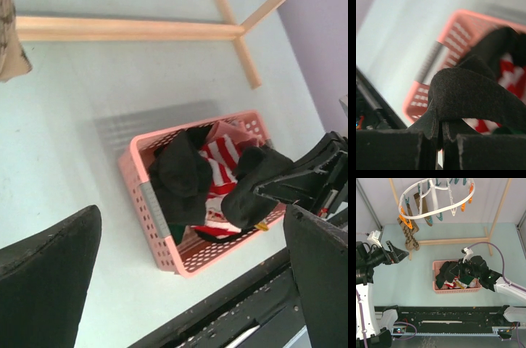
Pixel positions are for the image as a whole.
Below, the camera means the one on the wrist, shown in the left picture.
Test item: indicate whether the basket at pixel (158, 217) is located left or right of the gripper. Left, that's it.
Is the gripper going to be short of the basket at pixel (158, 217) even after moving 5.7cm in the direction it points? Yes
